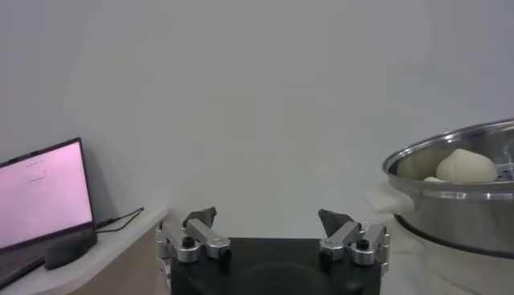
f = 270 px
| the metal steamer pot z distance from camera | 24.6 cm |
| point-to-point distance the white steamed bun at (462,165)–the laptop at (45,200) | 92.3 cm |
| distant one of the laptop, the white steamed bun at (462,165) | The laptop |
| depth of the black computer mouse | 46.6 cm |
